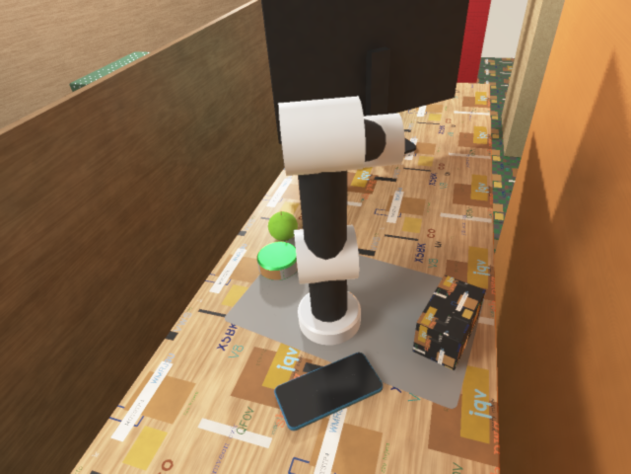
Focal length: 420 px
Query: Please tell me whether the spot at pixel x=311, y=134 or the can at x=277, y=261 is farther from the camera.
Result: can at x=277, y=261
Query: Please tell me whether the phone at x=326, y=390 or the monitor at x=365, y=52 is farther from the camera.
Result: monitor
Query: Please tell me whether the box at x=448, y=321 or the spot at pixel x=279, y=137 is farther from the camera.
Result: spot at pixel x=279, y=137
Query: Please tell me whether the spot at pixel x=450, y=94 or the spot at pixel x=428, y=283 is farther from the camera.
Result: spot at pixel x=450, y=94
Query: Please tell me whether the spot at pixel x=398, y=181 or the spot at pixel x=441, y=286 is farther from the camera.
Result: spot at pixel x=398, y=181
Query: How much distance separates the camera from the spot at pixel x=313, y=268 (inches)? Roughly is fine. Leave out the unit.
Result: 24
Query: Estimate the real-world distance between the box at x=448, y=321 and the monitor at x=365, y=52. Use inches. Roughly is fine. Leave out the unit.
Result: 29
